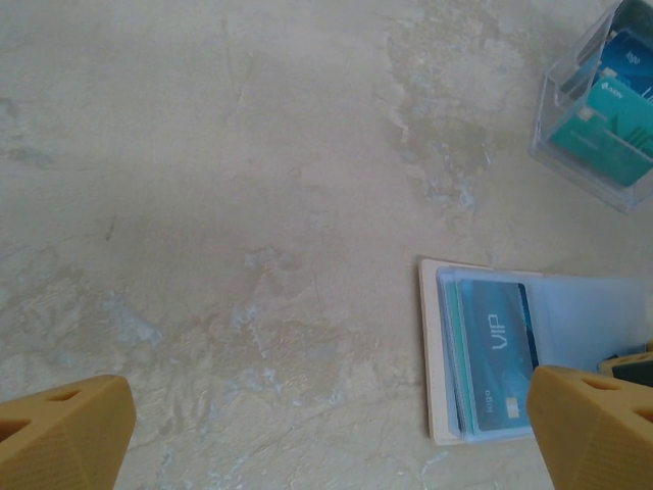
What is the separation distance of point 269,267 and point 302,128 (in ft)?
0.31

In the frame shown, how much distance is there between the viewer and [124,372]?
184mm

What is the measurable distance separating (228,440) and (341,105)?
21.3 cm

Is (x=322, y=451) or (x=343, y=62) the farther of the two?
(x=343, y=62)

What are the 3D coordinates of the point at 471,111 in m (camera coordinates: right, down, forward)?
(0.117, -0.102, 0.309)

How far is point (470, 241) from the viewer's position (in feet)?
0.89

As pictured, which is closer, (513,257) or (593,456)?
(593,456)

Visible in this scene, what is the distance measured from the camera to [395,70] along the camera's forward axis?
0.30 m

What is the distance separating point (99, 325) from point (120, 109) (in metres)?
0.12

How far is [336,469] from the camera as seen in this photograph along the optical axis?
20.0 cm

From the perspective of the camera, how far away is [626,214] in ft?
1.09

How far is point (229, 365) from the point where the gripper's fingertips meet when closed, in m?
0.12

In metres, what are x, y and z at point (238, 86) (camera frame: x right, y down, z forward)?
(-0.053, -0.098, 0.250)

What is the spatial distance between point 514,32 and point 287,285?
12.69 inches

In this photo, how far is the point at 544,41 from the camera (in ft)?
1.22

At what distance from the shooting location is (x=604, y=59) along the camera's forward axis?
0.984ft

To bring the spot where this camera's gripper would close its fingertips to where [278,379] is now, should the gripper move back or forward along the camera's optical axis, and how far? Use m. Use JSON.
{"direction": "forward", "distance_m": 0.110}

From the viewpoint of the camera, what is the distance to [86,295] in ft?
0.62

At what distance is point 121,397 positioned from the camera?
0.09 metres

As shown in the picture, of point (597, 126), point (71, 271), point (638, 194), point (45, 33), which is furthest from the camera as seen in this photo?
point (638, 194)

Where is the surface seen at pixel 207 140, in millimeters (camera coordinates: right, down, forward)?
(-67, -59, 232)

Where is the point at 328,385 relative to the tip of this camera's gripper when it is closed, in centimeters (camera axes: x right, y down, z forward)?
(0.2, 4.2, 11.8)

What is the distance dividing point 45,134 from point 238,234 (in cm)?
11.1

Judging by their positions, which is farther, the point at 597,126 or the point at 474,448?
the point at 597,126

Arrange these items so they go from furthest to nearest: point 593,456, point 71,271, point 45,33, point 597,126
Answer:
point 597,126, point 45,33, point 71,271, point 593,456

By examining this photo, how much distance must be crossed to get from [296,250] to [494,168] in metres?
0.17

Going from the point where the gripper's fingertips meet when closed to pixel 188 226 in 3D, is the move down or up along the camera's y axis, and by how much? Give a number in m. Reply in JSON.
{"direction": "up", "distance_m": 0.043}
